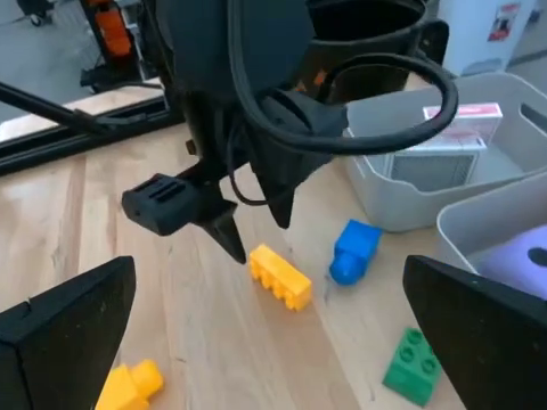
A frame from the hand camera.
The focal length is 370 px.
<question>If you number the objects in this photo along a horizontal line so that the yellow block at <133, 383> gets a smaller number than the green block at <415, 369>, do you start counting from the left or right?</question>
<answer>left</answer>
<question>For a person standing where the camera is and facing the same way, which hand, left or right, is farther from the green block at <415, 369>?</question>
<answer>left</answer>
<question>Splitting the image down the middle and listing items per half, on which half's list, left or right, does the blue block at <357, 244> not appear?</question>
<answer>left</answer>
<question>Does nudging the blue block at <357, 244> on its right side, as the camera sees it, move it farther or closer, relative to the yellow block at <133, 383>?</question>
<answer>closer</answer>
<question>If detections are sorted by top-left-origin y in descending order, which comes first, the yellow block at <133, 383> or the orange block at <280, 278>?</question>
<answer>the yellow block</answer>
